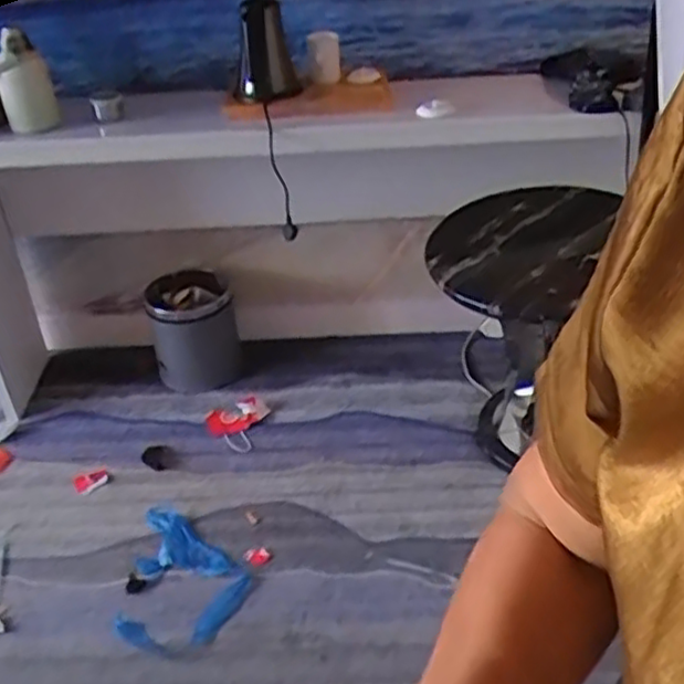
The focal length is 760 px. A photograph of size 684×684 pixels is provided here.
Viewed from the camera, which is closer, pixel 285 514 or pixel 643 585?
pixel 643 585

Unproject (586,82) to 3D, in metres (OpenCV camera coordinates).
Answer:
(0.527, -0.560, 1.634)

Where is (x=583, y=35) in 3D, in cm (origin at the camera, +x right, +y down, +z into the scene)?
(59.0, -74.7, 184.7)

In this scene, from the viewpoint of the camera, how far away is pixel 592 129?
196.9cm

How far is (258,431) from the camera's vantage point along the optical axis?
194.2 cm

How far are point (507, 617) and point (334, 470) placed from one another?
1.45m

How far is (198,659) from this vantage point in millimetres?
1416

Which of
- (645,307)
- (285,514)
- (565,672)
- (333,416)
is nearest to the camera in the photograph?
(645,307)

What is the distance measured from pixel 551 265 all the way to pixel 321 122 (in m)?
0.61

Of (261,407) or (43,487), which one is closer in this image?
(43,487)

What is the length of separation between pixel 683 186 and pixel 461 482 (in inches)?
61.92

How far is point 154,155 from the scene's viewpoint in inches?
66.00

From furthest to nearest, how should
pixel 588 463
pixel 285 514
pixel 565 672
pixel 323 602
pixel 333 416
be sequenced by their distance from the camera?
1. pixel 333 416
2. pixel 285 514
3. pixel 323 602
4. pixel 565 672
5. pixel 588 463

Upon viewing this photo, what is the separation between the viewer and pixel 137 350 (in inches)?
91.69

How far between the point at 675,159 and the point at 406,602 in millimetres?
1369

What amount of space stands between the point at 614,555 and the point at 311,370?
1.90 m

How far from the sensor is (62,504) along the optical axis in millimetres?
1727

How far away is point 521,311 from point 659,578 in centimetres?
114.6

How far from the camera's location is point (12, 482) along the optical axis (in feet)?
6.01

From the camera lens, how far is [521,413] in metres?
1.88

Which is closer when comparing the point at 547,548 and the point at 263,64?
the point at 547,548

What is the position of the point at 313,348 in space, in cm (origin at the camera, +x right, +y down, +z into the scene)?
(-8.4, 1.9, 223.7)

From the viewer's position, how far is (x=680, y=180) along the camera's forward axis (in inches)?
9.28
